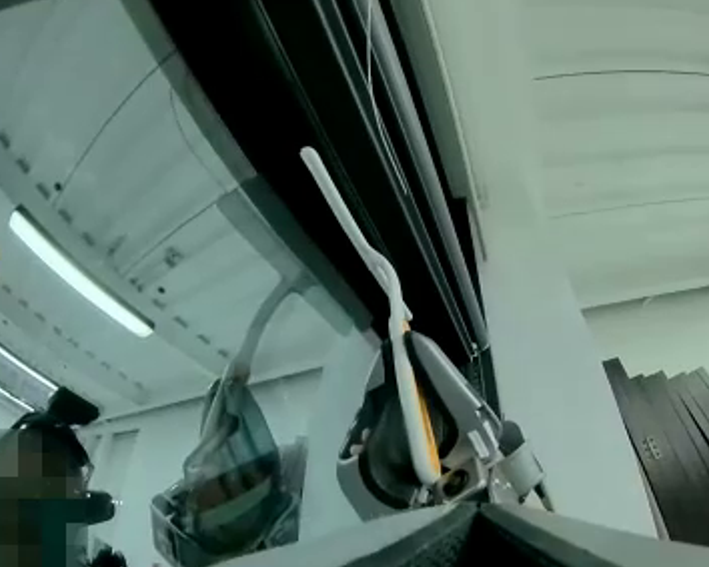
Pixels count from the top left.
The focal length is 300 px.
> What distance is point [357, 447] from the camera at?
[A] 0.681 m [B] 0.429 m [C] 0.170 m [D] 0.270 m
[C] 0.170 m
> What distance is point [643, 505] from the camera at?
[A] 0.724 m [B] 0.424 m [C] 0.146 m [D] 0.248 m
[D] 0.248 m
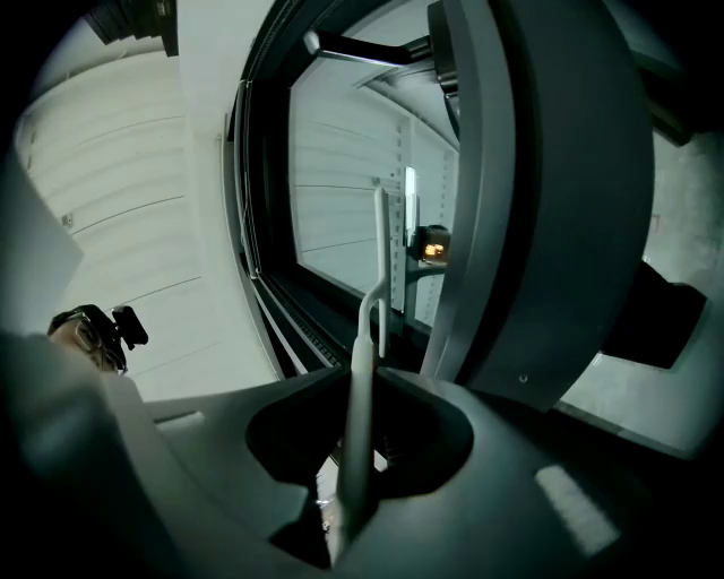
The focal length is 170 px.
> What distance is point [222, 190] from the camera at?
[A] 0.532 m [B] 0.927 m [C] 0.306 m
[B] 0.927 m
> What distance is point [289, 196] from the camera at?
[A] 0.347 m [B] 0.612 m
[B] 0.612 m
